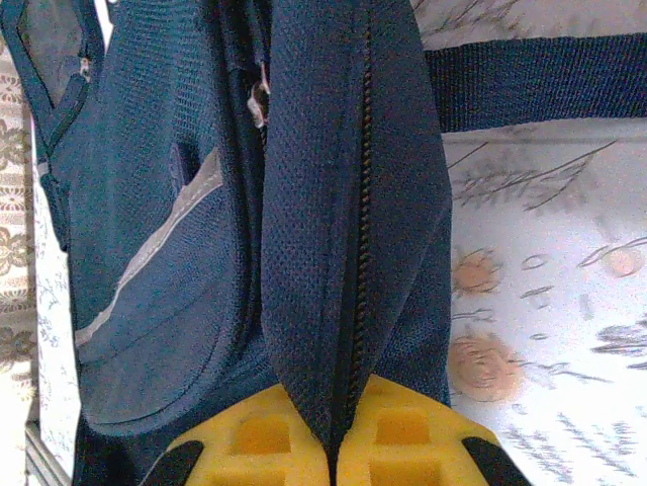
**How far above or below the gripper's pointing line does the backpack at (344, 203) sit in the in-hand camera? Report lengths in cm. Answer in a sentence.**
To line the gripper up with the backpack at (344, 203) in its own frame, it must move 4.8 cm up.

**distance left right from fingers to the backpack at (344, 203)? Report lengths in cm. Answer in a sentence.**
Compared with the fingertips, the backpack at (344, 203) sits off to the side by 0.2 cm to the right.

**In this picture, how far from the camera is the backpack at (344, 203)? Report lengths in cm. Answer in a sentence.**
The camera is separated from the backpack at (344, 203) by 7.2 cm.

